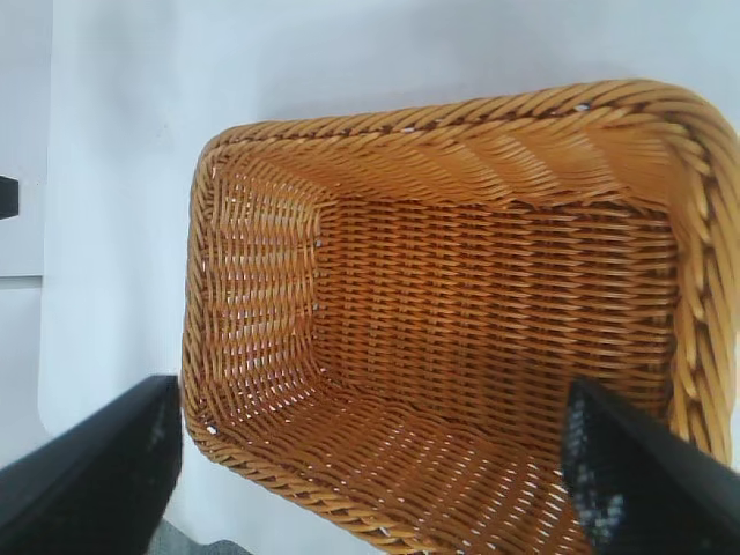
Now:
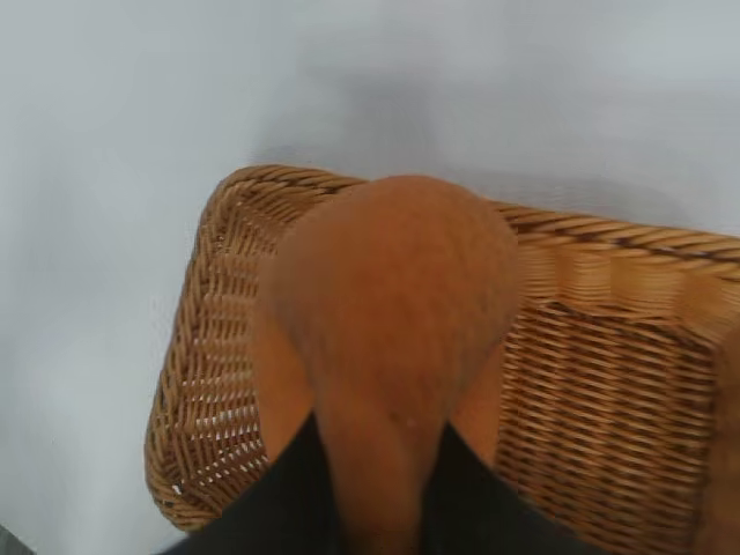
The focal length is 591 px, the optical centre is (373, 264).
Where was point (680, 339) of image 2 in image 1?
[638, 210]
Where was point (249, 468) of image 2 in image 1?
[276, 407]
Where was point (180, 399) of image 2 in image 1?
[204, 353]
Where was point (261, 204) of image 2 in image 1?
[239, 166]
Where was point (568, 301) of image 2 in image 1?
[523, 196]
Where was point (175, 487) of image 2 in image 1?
[210, 428]
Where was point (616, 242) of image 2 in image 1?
[498, 117]
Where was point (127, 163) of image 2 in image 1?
[165, 167]
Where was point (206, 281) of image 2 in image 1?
[205, 247]
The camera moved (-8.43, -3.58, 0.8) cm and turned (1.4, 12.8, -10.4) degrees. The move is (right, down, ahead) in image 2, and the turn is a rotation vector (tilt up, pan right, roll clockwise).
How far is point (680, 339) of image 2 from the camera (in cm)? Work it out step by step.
Match in image 1: (638, 210)
Lens distortion: small
Corrected for the turn = (638, 210) rotated by (-1.4, -12.8, 10.4) degrees = (496, 262)
Shift in x = 496 - 680 = -184 px
Pixels from centre = 496 - 373 = 123 px
Depth = (focal length * move right - pixels from centre * move ahead) / shift = (591 * (-8.43) - 123 * 0.8) / (-184) = (-4982.13 - 98.4) / (-184) = -5080.53 / (-184) = 27.6 cm
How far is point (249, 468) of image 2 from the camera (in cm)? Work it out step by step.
Match in image 1: (276, 407)
Lens distortion: small
Corrected for the turn = (276, 407) rotated by (-1.4, -12.8, 10.4) degrees = (104, 399)
Shift in x = 104 - 249 = -145 px
Pixels from centre = 104 - 373 = -269 px
Depth = (focal length * move right - pixels from centre * move ahead) / shift = (591 * (-8.43) - (-269) * 0.8) / (-145) = (-4982.13 - (-215.2)) / (-145) = -4766.93 / (-145) = 32.9 cm
